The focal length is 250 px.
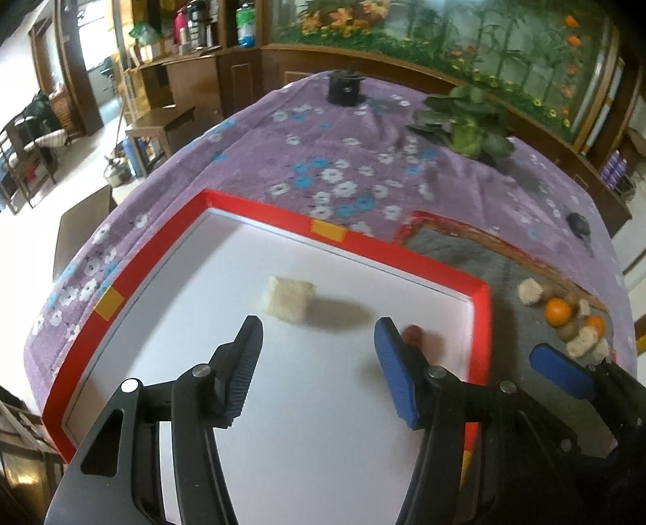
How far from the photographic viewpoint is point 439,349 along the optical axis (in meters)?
0.16

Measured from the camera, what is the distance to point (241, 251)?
20.5cm

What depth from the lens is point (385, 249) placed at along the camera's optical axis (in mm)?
192

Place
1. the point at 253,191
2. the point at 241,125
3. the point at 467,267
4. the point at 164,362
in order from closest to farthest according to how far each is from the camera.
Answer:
1. the point at 164,362
2. the point at 467,267
3. the point at 253,191
4. the point at 241,125

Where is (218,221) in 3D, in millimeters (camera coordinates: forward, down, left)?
(222, -39, 98)

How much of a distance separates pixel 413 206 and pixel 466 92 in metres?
0.23

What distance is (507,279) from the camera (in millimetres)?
208

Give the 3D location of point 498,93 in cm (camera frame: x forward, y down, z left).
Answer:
(81.6, -82.9, -87.4)

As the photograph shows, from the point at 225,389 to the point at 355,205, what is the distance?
21.9 cm

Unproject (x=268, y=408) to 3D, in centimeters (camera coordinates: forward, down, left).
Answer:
(13.4, 8.9, 3.3)

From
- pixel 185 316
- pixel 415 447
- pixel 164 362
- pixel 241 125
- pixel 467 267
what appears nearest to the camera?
pixel 415 447

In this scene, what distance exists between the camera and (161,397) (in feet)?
0.21

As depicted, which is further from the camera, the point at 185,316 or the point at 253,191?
the point at 253,191

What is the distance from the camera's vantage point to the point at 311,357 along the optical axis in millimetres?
157

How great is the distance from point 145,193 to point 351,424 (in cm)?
30.3

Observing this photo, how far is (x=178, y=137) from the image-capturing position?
100.8cm

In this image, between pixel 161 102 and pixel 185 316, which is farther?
pixel 161 102

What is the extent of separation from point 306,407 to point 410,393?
0.09 meters

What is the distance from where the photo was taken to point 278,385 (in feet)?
0.47

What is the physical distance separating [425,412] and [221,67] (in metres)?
1.53

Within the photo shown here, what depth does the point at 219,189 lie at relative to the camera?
25.6 cm

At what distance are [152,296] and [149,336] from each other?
3.5cm

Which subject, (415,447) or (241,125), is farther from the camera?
(241,125)
